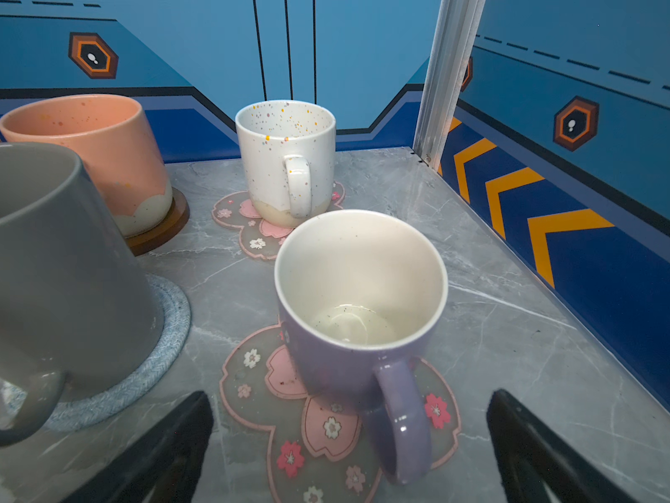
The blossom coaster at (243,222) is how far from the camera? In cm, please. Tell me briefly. 30.3 centimeters or so.
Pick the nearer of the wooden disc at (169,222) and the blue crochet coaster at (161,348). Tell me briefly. It's the blue crochet coaster.
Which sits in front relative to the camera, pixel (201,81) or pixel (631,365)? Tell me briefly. Pixel (631,365).
